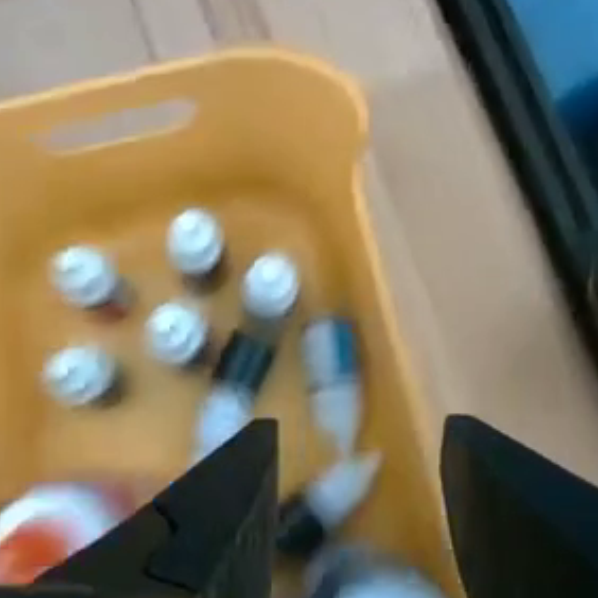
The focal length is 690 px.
| the small white-capped bottle located at (x=85, y=276) width, estimated | 0.018 metres |
| camera range to the small white-capped bottle located at (x=85, y=276) | 0.219 metres |
